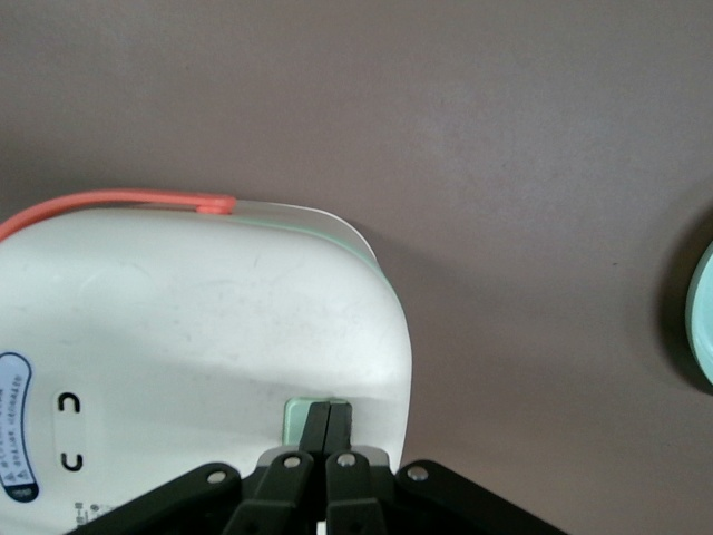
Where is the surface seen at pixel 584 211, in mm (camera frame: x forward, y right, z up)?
(336, 175, 45)

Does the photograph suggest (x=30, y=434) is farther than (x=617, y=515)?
No

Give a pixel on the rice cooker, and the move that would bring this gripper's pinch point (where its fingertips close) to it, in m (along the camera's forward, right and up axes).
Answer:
(202, 323), offset (0.000, -0.048, 0.033)

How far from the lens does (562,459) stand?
0.385m

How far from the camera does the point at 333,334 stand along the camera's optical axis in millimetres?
159

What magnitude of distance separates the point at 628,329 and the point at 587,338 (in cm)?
3.6

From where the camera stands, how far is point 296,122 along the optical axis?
0.315 metres

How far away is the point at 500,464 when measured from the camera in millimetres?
384

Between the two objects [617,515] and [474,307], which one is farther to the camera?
[617,515]

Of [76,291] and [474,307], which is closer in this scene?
[76,291]

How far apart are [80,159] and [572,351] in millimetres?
418

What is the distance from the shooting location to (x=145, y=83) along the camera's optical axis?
12.02 inches

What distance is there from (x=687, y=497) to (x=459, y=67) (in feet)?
1.439

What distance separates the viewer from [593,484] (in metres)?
0.392

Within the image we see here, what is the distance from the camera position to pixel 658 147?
0.328m

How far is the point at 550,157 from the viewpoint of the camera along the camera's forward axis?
0.326 m

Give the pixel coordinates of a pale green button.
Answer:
(303, 418)

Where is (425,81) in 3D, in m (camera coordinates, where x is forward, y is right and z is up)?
(0.311, 0.046, 0.136)

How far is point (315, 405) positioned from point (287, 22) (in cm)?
27.0
